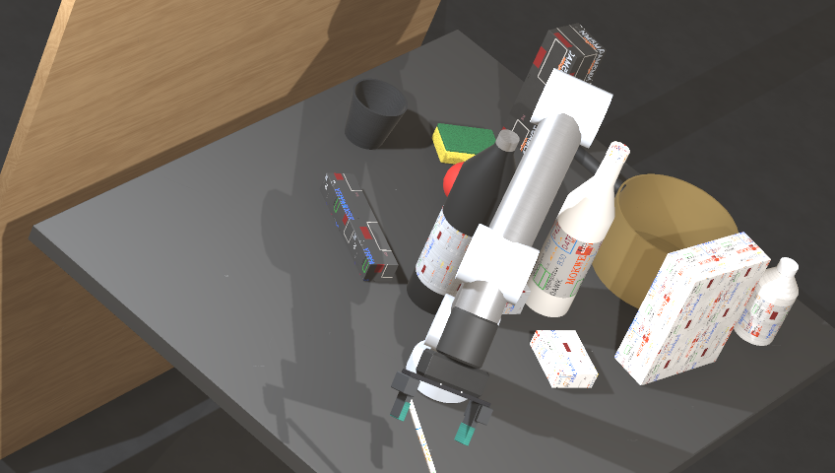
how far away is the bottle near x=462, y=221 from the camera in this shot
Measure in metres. It's about 4.81 metres away.
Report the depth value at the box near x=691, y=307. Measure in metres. I'd say 4.88 metres.
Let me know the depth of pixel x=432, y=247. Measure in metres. Roughly 4.86 metres.
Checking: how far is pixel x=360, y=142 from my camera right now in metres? About 5.15 metres.
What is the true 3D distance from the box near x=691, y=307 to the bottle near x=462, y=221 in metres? About 0.36 metres, straight-line.
